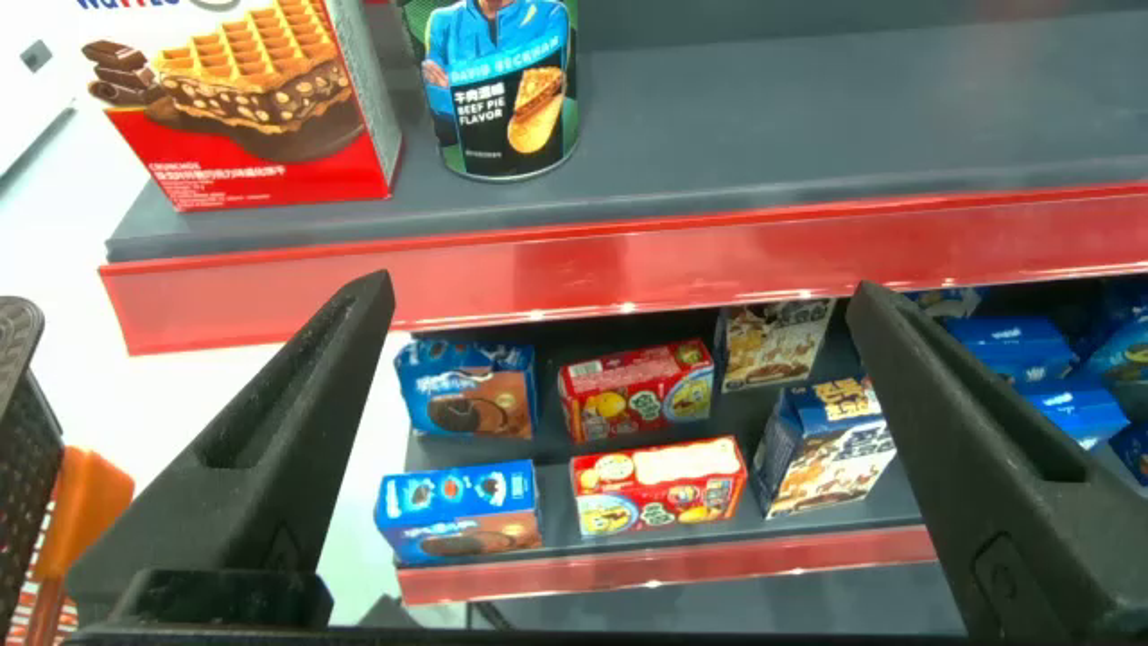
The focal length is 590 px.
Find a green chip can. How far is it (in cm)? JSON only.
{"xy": [503, 90], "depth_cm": 22.9}
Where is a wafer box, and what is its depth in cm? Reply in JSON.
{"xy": [234, 90], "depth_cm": 21.4}
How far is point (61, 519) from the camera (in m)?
0.314
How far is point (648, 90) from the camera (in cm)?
30.0
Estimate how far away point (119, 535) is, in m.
0.069
